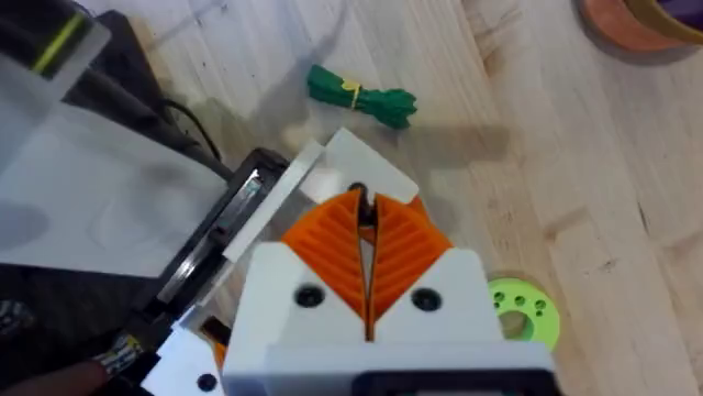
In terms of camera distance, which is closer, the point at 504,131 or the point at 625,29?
the point at 625,29

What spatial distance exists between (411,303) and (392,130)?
27.7 cm

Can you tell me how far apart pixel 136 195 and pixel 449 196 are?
0.28 m

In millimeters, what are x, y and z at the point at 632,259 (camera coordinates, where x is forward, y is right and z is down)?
(379, 261, 63)

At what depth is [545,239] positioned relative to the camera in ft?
1.25

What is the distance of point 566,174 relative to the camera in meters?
0.37

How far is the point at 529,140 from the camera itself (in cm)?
36.9

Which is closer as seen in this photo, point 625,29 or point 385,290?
point 385,290

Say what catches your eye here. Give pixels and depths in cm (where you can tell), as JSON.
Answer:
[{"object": "small black screw", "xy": [368, 215]}, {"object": "green vegetable", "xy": [363, 94], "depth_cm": 35.9}]

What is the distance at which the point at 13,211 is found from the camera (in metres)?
0.12

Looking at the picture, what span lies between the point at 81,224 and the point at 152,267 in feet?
0.14

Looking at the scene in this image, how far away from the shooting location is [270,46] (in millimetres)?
373

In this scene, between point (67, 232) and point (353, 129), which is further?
point (353, 129)

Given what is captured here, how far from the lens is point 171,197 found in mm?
172

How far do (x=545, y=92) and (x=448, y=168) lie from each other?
0.357 ft

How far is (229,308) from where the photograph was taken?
41.3cm

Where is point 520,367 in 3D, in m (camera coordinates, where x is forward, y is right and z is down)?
(0.092, 0.037, 0.040)

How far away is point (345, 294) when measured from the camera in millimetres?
119
